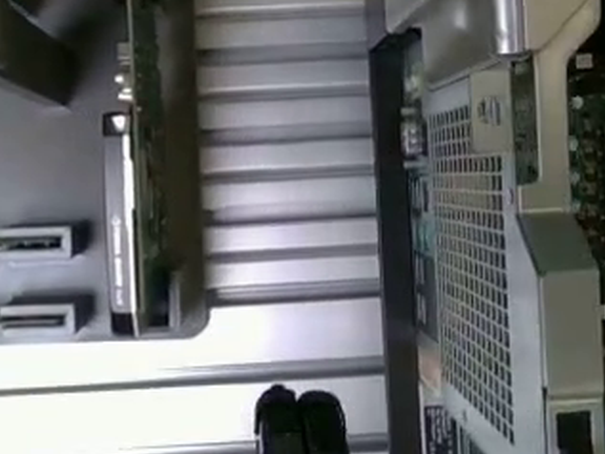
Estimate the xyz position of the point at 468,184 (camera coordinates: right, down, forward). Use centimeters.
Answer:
(5.9, -1.6, 27.5)

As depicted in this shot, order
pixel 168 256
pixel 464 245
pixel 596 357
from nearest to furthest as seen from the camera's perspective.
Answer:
pixel 596 357
pixel 464 245
pixel 168 256

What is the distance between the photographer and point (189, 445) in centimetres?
38.0

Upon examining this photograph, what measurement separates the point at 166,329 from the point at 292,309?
2.93 inches

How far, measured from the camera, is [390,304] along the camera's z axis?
1.207ft

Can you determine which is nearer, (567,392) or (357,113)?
(567,392)

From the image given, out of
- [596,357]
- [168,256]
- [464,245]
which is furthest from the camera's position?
[168,256]

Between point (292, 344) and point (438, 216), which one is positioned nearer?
point (438, 216)

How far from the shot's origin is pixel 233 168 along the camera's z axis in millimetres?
374

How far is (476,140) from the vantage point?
236mm

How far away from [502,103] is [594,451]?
0.10 meters

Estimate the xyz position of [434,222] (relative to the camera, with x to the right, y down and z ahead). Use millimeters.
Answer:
(55, -2, 323)

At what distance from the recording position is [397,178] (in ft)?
1.18

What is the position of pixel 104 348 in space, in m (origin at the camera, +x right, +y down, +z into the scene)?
(-0.100, 0.061, 0.373)

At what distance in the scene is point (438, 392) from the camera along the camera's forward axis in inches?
13.15

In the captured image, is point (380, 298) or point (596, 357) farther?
point (380, 298)

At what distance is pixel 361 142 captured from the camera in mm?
377

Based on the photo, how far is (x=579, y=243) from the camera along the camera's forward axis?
223mm

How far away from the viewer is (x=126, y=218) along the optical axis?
289mm

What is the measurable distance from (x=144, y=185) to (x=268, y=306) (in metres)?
0.11

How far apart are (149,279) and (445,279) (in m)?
0.12

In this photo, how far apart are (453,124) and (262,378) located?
16.7 cm

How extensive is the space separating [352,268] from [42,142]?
0.538ft
